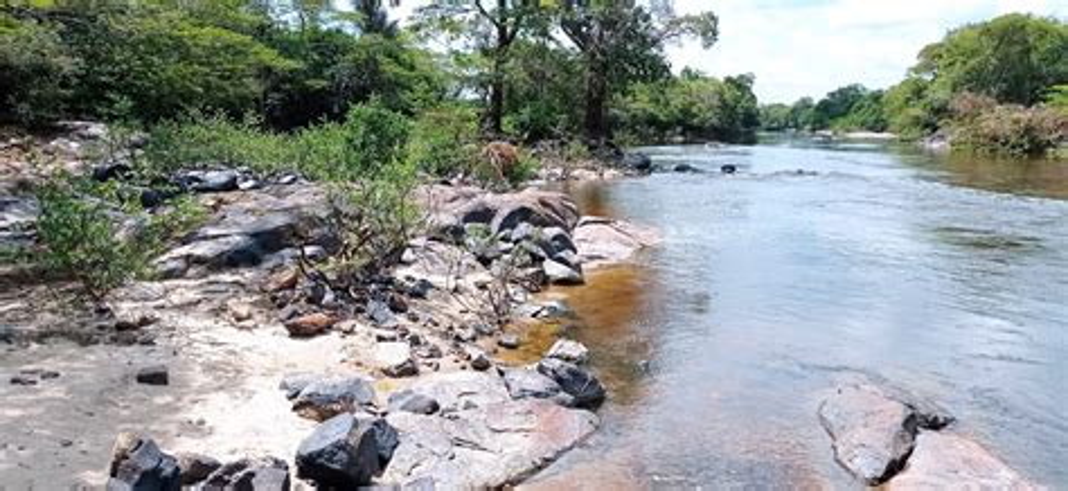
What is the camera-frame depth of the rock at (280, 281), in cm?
1012.5
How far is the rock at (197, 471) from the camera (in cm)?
550.0
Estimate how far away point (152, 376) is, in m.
7.027
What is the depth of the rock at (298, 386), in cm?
737.9
